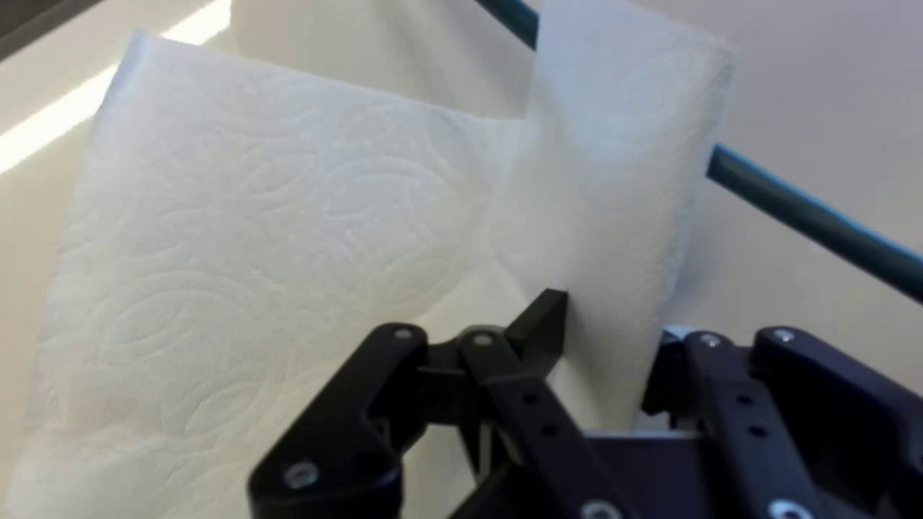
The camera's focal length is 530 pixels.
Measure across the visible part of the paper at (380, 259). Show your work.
True size ≈ 18.4 cm
Opposite edges: (49, 289), (684, 233)
Size in the image = √((684 - 49)² + (289 - 233)²) = 637 px
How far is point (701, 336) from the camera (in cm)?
12.6
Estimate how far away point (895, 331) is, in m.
0.220
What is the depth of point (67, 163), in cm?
16.7
